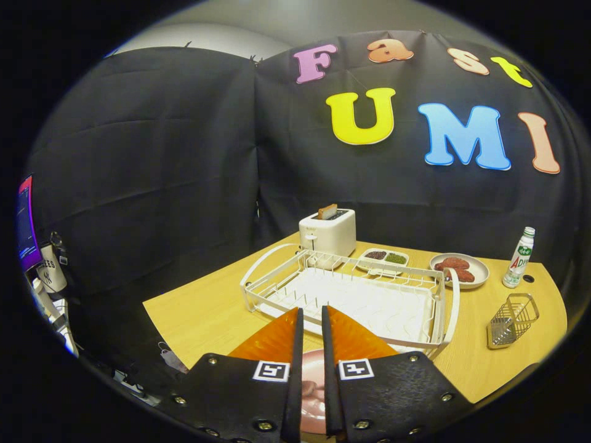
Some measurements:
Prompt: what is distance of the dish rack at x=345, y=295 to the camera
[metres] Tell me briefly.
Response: Relative to the camera, the dish rack at x=345, y=295 sits at a depth of 0.445 metres.

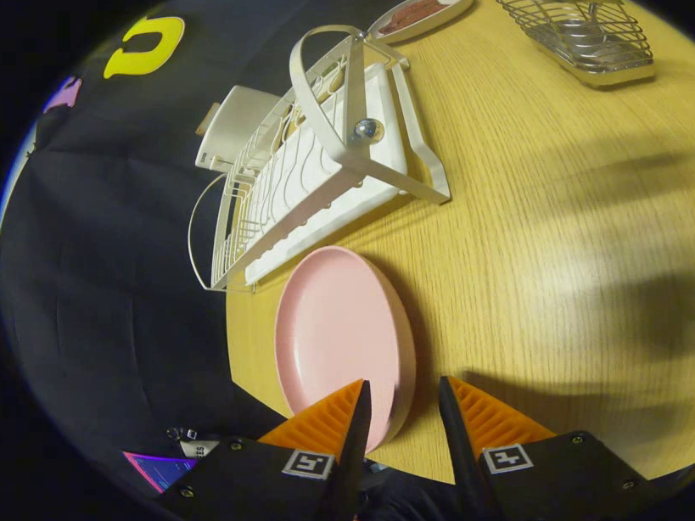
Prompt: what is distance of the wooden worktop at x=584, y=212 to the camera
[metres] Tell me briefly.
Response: Relative to the camera, the wooden worktop at x=584, y=212 sits at a depth of 0.106 metres.

